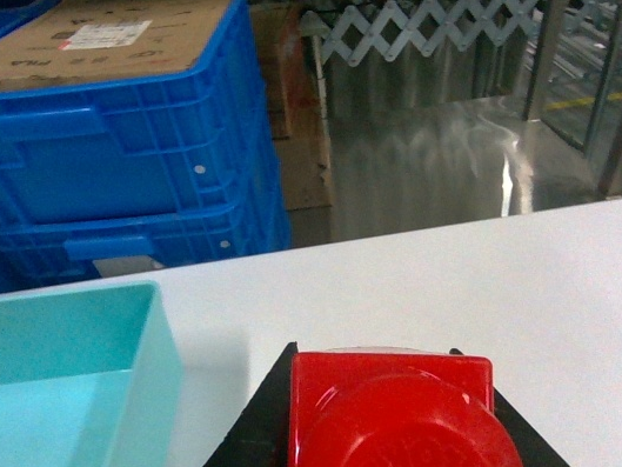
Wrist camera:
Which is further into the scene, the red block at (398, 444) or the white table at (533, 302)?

white table

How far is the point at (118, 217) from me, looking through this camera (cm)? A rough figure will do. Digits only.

57

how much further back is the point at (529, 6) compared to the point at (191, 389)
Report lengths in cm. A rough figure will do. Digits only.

93

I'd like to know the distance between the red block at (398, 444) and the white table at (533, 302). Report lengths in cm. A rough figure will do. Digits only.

45

